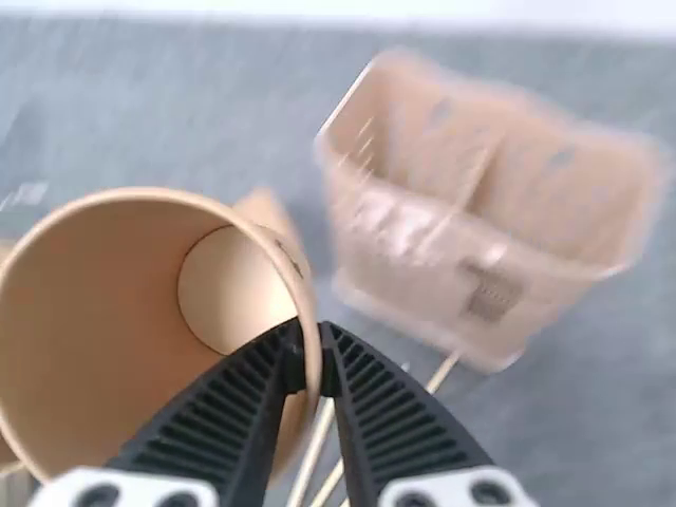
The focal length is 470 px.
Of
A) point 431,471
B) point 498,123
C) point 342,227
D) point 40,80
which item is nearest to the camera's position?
point 431,471

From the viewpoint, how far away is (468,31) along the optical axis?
1.537 feet

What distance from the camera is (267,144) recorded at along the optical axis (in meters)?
0.422

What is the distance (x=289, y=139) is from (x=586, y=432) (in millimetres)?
320

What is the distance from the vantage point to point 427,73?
0.245 m

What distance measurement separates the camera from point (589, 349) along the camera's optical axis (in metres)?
0.333

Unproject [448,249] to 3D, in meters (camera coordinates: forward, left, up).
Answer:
(0.230, -0.048, 0.002)

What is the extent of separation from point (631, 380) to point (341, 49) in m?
0.376

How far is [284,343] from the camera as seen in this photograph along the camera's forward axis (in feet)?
0.384

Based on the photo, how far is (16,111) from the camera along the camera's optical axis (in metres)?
0.452

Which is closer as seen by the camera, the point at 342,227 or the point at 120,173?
the point at 342,227

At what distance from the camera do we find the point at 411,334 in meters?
0.343

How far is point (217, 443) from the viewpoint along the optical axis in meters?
0.086

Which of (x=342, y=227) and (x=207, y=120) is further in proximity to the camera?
(x=207, y=120)

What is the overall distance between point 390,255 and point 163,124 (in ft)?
0.919

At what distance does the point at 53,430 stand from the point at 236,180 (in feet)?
0.984

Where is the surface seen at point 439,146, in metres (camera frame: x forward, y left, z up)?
(0.283, -0.054, 0.064)
